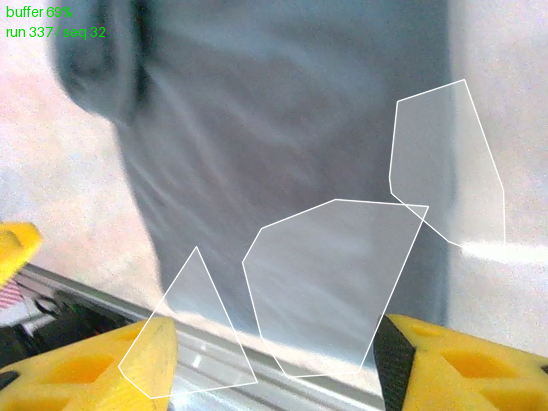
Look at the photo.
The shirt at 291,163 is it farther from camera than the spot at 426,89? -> Yes
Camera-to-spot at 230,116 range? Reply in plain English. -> In camera coordinates, the spot at 230,116 has a depth of 18.8 centimetres.
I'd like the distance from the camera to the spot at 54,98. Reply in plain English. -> Along the camera's viewing axis, the spot at 54,98 is 34.1 centimetres out.
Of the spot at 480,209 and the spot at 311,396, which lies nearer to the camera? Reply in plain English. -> Of the spot at 311,396 and the spot at 480,209, the one nearer the lens is the spot at 480,209.
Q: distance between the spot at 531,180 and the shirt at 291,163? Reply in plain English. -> Measured in 3D, the distance from the spot at 531,180 to the shirt at 291,163 is 10.5 centimetres.
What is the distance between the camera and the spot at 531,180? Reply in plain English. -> Relative to the camera, the spot at 531,180 sits at a depth of 13.5 centimetres.
